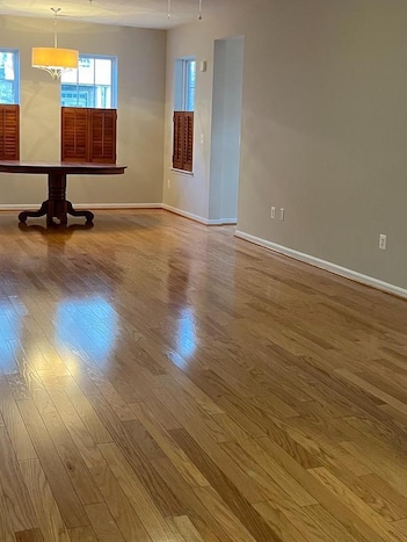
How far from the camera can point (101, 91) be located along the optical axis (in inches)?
365

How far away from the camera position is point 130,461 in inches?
100

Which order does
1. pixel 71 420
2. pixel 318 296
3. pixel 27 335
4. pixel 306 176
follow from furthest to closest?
pixel 306 176, pixel 318 296, pixel 27 335, pixel 71 420

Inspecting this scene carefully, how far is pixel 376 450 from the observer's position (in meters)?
2.68

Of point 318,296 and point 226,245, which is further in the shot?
point 226,245

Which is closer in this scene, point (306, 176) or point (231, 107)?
point (306, 176)

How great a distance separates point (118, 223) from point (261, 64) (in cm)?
271

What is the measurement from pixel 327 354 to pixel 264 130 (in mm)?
3645

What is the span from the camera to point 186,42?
8.74m

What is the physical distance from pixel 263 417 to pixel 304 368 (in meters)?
0.67

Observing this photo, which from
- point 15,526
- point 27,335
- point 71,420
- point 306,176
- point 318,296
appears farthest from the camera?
point 306,176

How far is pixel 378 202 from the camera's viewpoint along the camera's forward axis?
5.30 m

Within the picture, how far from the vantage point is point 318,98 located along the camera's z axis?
5.97 metres

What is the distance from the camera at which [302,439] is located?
2761mm

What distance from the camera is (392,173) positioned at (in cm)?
512

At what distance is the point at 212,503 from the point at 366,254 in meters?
3.59

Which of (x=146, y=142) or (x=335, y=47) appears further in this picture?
(x=146, y=142)

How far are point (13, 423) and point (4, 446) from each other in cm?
20

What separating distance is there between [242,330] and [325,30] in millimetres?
3057

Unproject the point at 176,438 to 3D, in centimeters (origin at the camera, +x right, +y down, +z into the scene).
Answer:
(-10, 65, 274)

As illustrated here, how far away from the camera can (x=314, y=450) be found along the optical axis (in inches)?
105

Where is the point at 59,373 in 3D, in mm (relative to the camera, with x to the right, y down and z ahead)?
(-703, 495, 3397)

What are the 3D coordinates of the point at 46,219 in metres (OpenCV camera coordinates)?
(-1.84, -0.61, 8.01)
